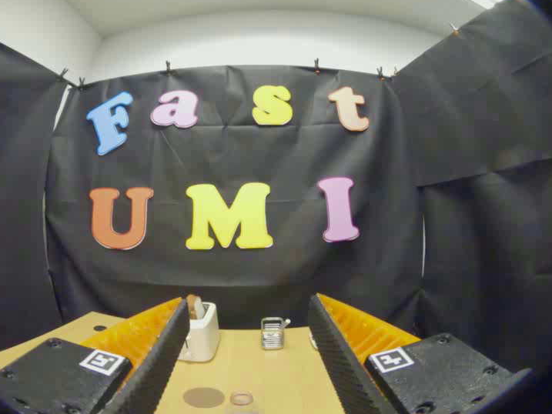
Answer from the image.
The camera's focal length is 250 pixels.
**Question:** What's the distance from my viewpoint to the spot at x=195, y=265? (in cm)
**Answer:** Maybe 93.0 cm.

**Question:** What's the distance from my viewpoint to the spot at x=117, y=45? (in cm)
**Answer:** Maybe 132.9 cm.

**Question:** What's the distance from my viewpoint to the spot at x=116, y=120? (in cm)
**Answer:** Maybe 102.9 cm.

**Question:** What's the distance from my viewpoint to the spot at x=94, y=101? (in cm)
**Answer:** Maybe 103.3 cm.

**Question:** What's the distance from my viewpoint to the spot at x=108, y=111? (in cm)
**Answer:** Maybe 103.3 cm.

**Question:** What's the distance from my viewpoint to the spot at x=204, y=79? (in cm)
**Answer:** Maybe 110.7 cm.

